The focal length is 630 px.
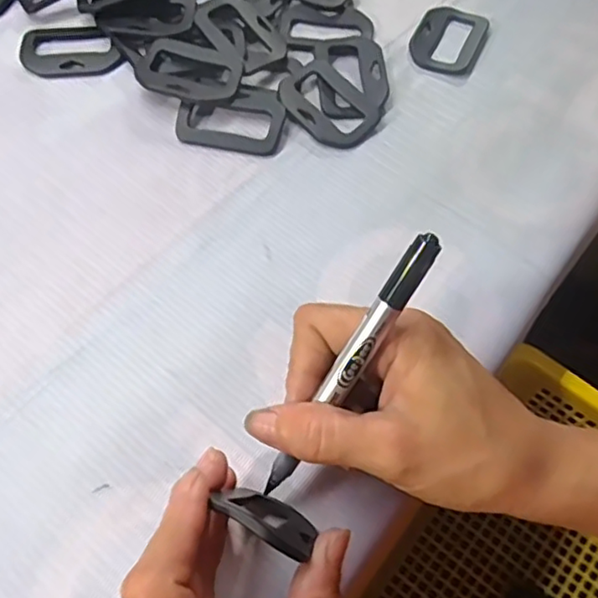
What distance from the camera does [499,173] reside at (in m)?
0.360

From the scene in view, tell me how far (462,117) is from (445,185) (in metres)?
0.055

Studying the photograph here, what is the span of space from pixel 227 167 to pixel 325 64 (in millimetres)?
92

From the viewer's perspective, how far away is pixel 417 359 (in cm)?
22.5

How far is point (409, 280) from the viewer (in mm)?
214

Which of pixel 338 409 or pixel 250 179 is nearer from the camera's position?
pixel 338 409

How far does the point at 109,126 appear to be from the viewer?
0.366 meters

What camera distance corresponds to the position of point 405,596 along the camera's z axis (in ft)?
1.303

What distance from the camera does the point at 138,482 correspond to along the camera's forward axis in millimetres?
268

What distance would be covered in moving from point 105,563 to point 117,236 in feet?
0.526

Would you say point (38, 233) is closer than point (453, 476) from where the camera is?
No

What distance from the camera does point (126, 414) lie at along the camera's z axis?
0.929ft

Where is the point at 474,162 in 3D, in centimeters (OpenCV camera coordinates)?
(10.2, -7.9, 36.2)

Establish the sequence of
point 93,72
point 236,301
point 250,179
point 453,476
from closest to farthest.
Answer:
1. point 453,476
2. point 236,301
3. point 250,179
4. point 93,72

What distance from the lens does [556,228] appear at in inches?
13.47

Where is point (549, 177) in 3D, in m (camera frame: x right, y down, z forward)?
(0.144, -0.070, 0.360)

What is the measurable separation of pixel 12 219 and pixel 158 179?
0.260 ft

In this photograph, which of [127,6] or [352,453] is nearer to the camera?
[352,453]

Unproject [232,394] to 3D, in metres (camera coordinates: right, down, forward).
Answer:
(-0.031, 0.044, 0.289)

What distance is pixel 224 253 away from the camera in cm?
32.7

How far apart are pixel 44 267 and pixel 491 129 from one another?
10.48 inches

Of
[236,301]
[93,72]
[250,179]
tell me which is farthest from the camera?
[93,72]

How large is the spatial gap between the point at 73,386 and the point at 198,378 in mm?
57
